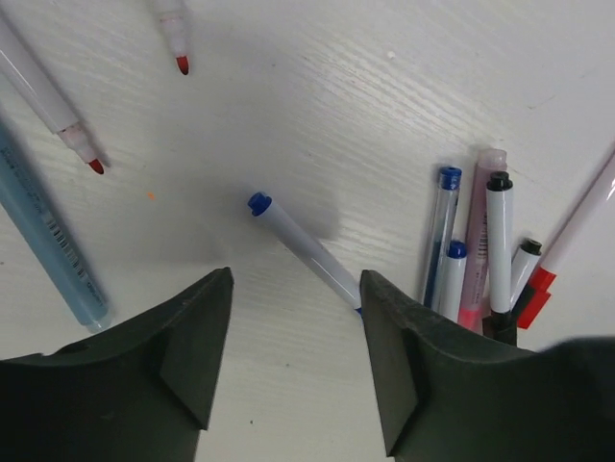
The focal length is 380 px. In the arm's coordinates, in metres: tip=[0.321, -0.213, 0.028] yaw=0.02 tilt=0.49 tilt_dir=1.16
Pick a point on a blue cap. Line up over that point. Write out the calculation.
Blue cap: at (449, 182)
Going straight down, the gripper lands at: (288, 257)
Gap right in the picture ~ 0.067 m
Gap up in the picture ~ 0.031 m
Picture right, in the arm's axes = (cos(yaw), sin(yaw)) = (cos(0.02), sin(0.02)) = (1.000, 0.020)
Picture up, in the arm's axes = (-sin(yaw), cos(yaw)) = (-0.020, 1.000)
Move = gap right * picture right + gap up * picture up = 0.067 * (1.000, 0.020) + 0.031 * (-0.020, 1.000) = (0.066, 0.032) m
Goal = tip + move = (0.321, -0.213) + (0.066, 0.032) = (0.387, -0.181) m
Distance to move = sqrt(0.066**2 + 0.032**2) = 0.073 m
Lined up before moving (within 0.02 m)? 0.073 >= 0.02, so no
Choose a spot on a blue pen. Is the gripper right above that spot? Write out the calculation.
Blue pen: at (24, 201)
Going straight down, the gripper lands at: (288, 257)
Gap right in the picture ~ -0.090 m
Gap up in the picture ~ 0.036 m
Picture right, in the arm's axes = (cos(yaw), sin(yaw)) = (cos(0.02), sin(0.02)) = (1.000, 0.020)
Picture up, in the arm's axes = (-sin(yaw), cos(yaw)) = (-0.020, 1.000)
Move = gap right * picture right + gap up * picture up = -0.090 * (1.000, 0.020) + 0.036 * (-0.020, 1.000) = (-0.091, 0.034) m
Goal = tip + move = (0.321, -0.213) + (-0.091, 0.034) = (0.230, -0.179) m
Distance to move = sqrt((-0.091)**2 + 0.034**2) = 0.097 m
Lined up (within 0.02 m)? 0.097 >= 0.02, so no
